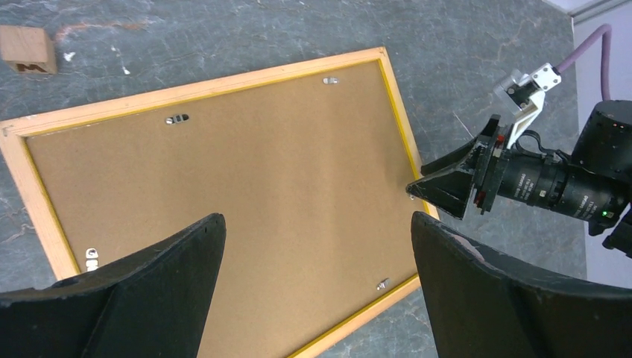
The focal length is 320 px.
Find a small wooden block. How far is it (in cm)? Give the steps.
Pixel: (27, 49)
Edge pixels: (27, 72), (30, 27)
Apparent span = √((30 - 27)² + (72 - 27)²) = 45 px
True span ≈ 3.9 cm
Depth = focal length · true span / apparent span = 320 · 3.9 / 45 = 27.7 cm
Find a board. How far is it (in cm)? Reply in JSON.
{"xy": [246, 194], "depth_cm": 36.3}
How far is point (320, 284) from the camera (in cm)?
39.6
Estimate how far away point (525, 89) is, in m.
0.31
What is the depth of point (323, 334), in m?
0.39
